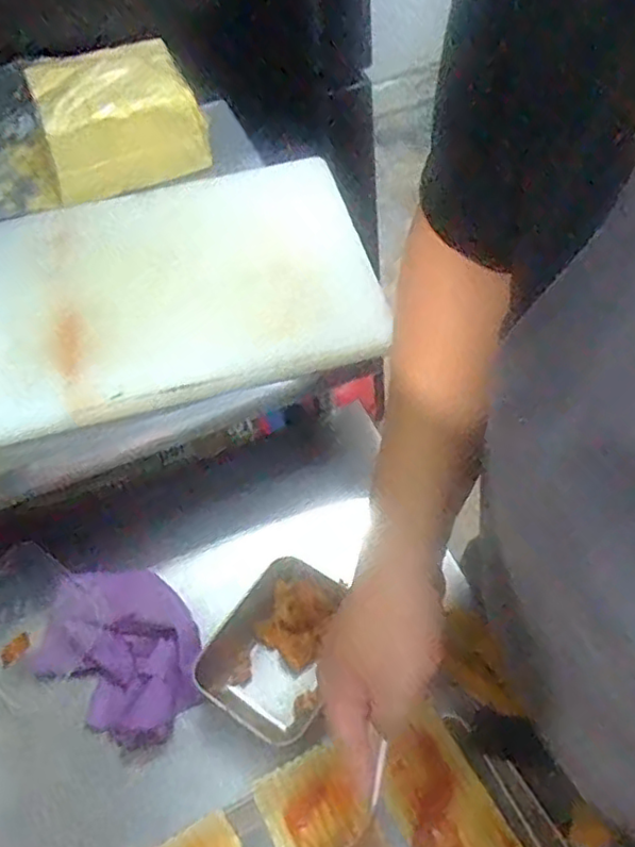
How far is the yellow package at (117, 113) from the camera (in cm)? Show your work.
Endpoints: (43, 137), (195, 96)
Physical span ≈ 17.6 cm
Span in pixels = √((195 - 43)² + (137 - 96)²) = 157 px
Focal length ≈ 690 px
Depth = focal length × physical span / span in pixels = 690 × 17.6 / 157 = 77.4 cm
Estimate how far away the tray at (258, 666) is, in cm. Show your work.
Endpoints: (341, 580), (236, 721)
Physical span ≈ 15.0 cm
Span in pixels = √((341 - 236)² + (721 - 580)²) = 176 px
Depth = focal length × physical span / span in pixels = 690 × 15.0 / 176 = 58.8 cm
